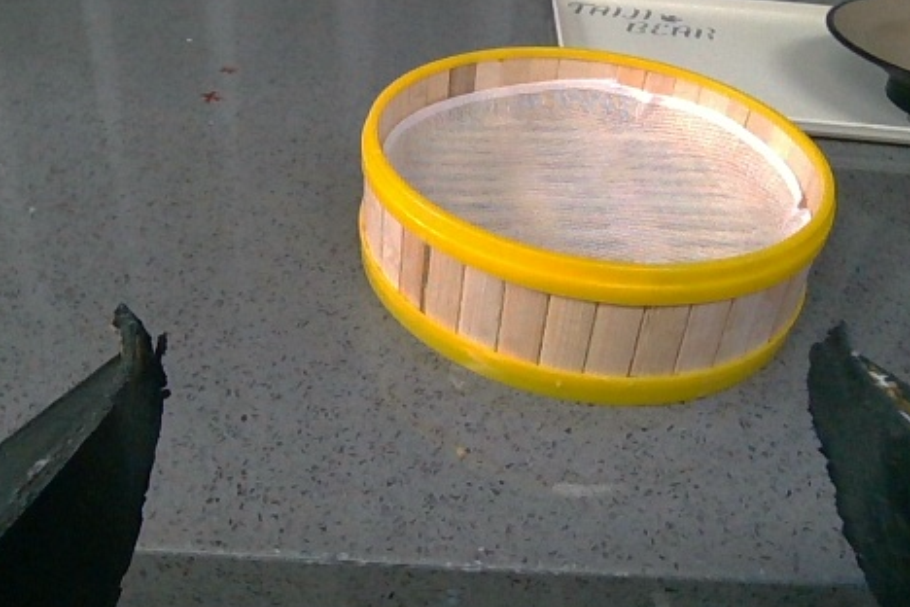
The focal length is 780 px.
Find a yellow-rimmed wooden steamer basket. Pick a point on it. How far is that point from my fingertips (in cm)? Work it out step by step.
Where the fingertips would meet: at (477, 370), depth ≈ 10.2 cm
Yellow-rimmed wooden steamer basket: at (601, 321), depth ≈ 28.3 cm
Forward = object depth − fingertip depth = 28.3 − 10.2 = 18.1 cm
Right of the fingertips ≈ 6.1 cm
Down from the fingertips ≈ 2.1 cm
Distance = √(forward² + right² + down²) = √(18.1² + 6.1² + 2.1²) = 19.2 cm
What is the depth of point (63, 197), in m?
0.417
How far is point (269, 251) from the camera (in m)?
0.382
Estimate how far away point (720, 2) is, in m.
0.751
